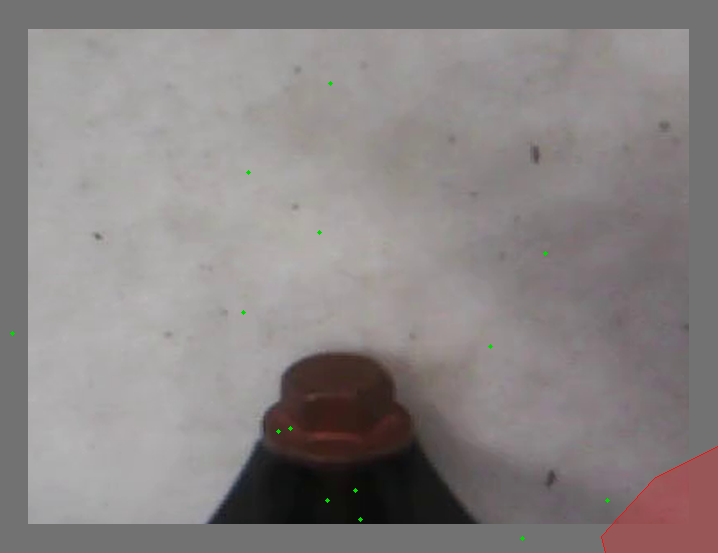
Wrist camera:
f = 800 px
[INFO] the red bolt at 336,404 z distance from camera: 0.102 metres
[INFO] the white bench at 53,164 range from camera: 0.104 metres
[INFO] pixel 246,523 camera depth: 0.090 metres
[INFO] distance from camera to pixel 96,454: 0.114 metres
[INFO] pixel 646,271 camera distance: 0.101 metres
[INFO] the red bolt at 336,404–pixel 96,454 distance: 0.038 metres
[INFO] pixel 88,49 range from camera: 0.100 metres
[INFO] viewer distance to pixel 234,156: 0.102 metres
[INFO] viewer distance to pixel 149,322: 0.109 metres
